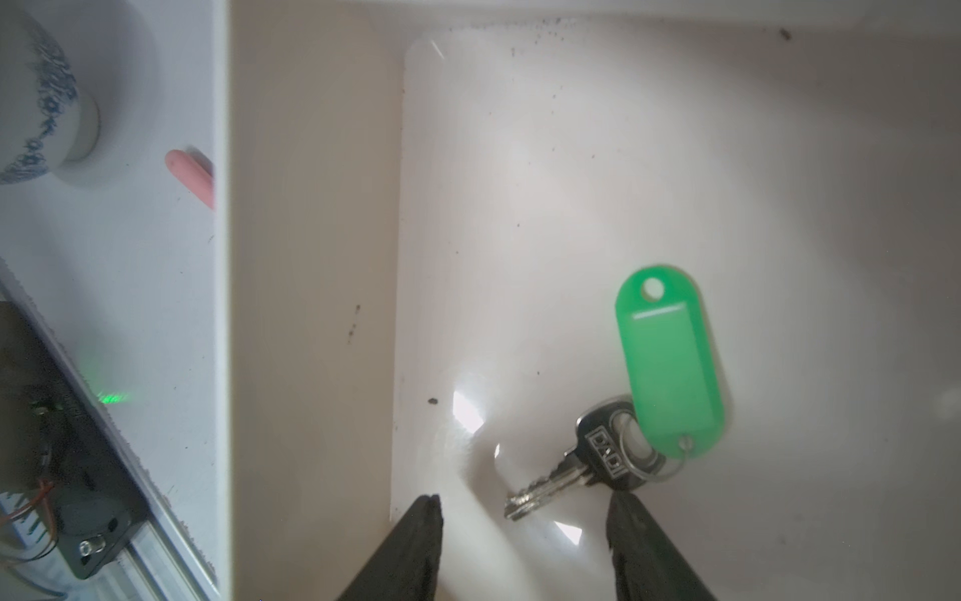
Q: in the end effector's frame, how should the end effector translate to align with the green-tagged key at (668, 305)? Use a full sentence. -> For a straight-on approach to the green-tagged key at (668, 305), shift the end effector 48 mm to the right and 44 mm up.
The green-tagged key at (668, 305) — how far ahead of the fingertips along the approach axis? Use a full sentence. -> For the fingertips to be even with the green-tagged key at (668, 305), the arm must advance 28 mm.
